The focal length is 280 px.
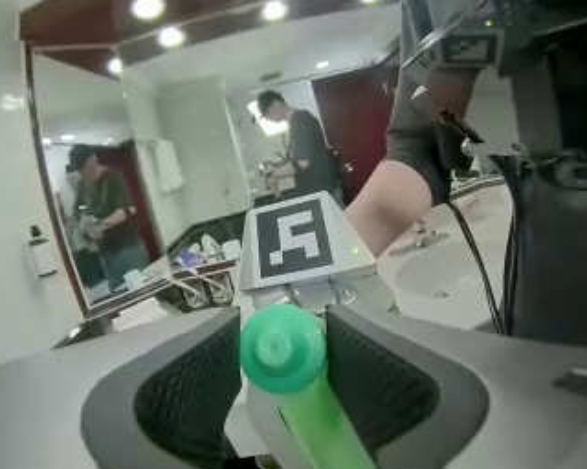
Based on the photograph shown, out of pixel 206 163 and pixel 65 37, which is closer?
pixel 65 37

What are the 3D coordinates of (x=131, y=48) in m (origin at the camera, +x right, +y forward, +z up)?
(-0.750, 0.946, 0.816)

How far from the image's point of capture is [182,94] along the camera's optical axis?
2.125 metres

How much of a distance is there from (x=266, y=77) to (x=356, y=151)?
3.495 feet

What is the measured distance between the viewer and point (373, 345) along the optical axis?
0.265 ft

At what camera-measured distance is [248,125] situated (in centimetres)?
237.8

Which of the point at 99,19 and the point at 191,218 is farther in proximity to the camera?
the point at 191,218

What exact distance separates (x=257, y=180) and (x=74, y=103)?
5.605ft

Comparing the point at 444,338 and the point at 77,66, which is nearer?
the point at 444,338

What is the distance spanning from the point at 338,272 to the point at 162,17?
1205mm

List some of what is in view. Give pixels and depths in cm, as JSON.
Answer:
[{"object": "green cap", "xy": [287, 350], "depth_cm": 9.3}]

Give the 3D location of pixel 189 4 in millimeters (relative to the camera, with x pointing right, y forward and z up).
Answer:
(-402, 778, 866)

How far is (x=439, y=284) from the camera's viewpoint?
894 millimetres

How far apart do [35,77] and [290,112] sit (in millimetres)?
1892

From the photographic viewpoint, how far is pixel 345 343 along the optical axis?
9.5cm

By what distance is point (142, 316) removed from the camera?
0.968m

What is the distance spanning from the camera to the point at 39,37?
62.2 cm

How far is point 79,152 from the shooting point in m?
0.956
